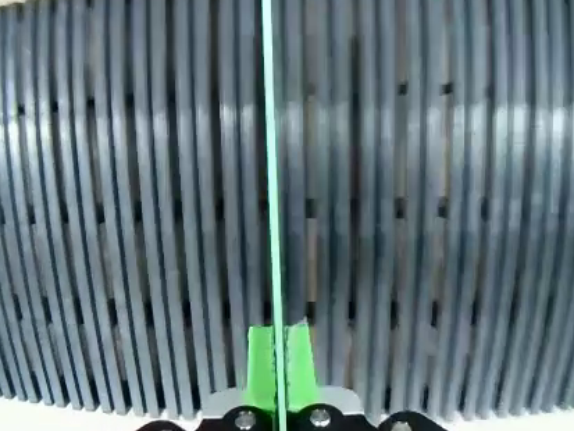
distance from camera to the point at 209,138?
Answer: 0.174 meters
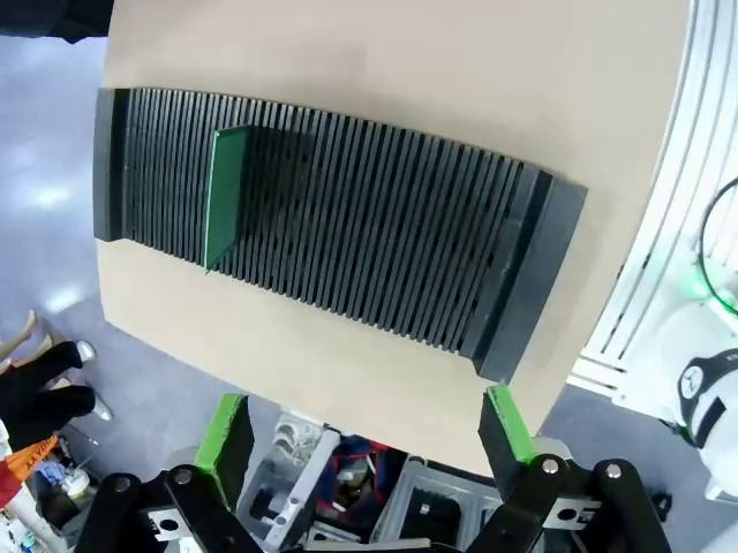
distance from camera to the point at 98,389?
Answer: 2.189 meters
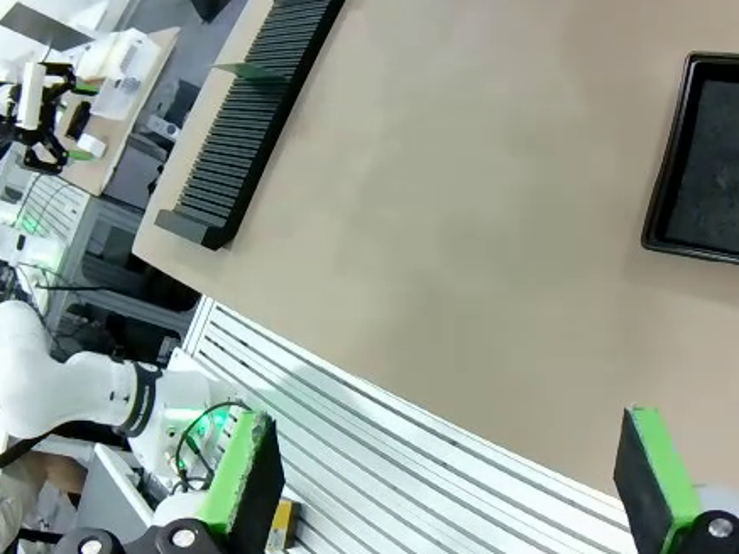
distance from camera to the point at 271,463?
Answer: 0.133 meters
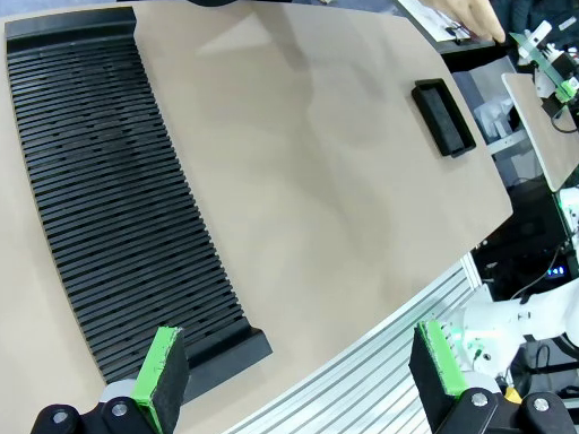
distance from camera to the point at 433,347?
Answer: 0.119 meters
